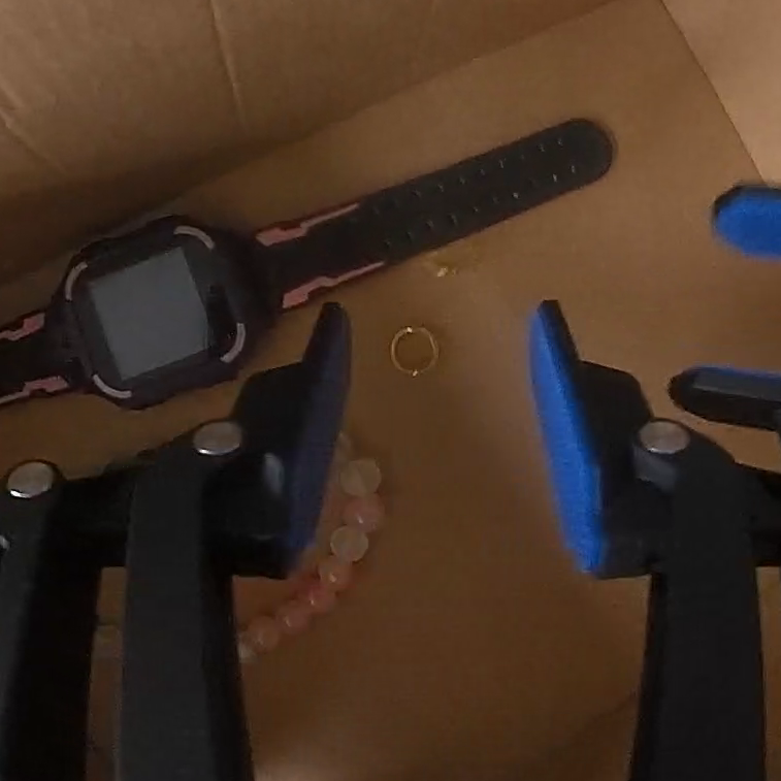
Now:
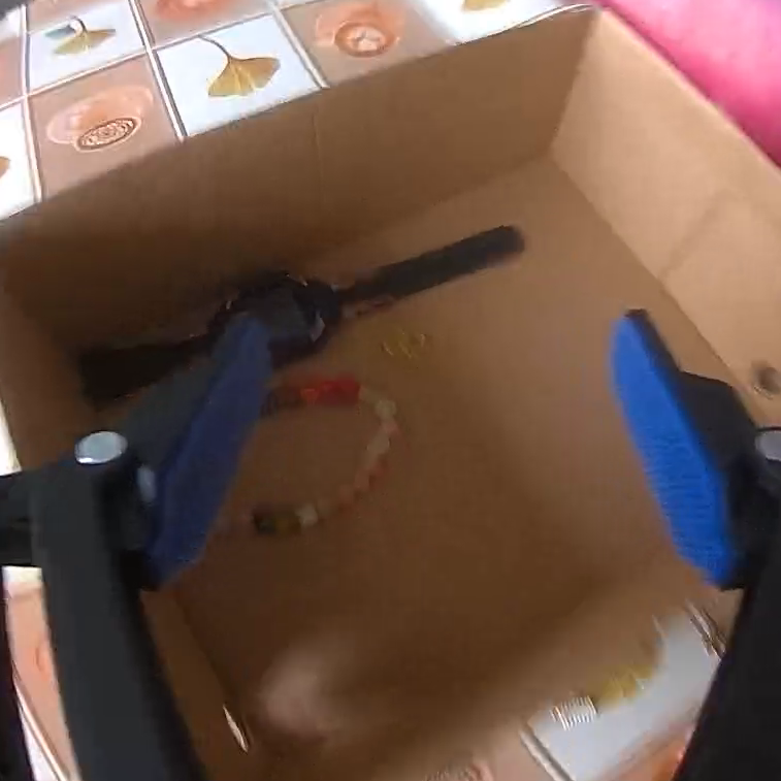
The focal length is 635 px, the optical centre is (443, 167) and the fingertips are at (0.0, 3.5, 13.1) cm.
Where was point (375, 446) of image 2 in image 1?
[344, 546]
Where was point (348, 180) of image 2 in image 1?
[311, 22]
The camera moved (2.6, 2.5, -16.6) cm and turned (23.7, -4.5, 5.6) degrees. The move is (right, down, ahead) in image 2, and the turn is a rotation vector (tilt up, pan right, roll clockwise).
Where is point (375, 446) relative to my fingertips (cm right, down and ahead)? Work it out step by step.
Same point in image 1: (344, 546)
Lens distortion: significant, but it mostly cancels in the depth
With the camera's turn undone = (344, 546) rotated by (-23.7, 4.5, -5.6) degrees = (432, 1062)
Parallax in y = 1062 - 446 = 616 px
Pixels from centre = 1062 - 167 = 895 px
Depth = (focal length * move down - pixels from centre * move ahead) / parallax = (635 * 2.5 - 895 * (-16.6)) / 616 = (1587.5 - (-14857)) / 616 = 16444.5 / 616 = 26.7 cm
Right of the camera ≈ -3.1 cm
Down from the camera ≈ 12.7 cm
From the fingertips = (right, down, depth) - fingertips = (-3.1, 12.7, 26.7) - (0.0, 3.5, 13.1) = (-3.1, 9.2, 13.6) cm
Between the fingers? no
